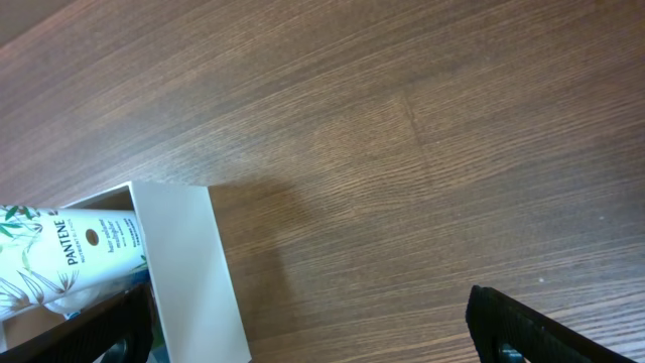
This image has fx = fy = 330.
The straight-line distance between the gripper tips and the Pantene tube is 0.191 m.
